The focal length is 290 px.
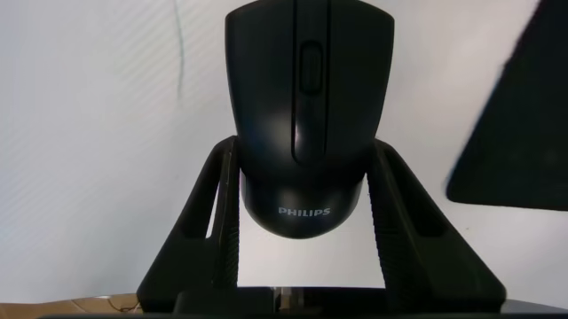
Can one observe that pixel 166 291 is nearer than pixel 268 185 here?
Yes

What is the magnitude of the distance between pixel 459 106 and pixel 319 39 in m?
0.160

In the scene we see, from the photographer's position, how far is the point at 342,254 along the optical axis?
10.41 inches

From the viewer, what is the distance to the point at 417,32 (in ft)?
0.575

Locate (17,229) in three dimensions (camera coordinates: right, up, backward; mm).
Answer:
(-210, -57, -228)

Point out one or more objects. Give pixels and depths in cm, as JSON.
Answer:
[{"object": "mouse", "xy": [305, 105], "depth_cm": 9.4}]

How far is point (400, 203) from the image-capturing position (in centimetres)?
8.7

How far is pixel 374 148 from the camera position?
0.362 ft

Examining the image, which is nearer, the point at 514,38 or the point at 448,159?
the point at 514,38

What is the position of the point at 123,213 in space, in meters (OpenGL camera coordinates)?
(-0.123, -0.044, -0.227)

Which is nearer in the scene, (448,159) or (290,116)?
(290,116)

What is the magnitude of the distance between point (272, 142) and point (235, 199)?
24mm

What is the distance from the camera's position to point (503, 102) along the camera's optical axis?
7.87 inches

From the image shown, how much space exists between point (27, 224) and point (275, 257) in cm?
20.4

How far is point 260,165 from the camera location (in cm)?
10.6

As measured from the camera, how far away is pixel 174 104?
18.8 cm

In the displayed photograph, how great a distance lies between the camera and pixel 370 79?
3.76 inches

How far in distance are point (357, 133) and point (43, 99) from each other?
198mm
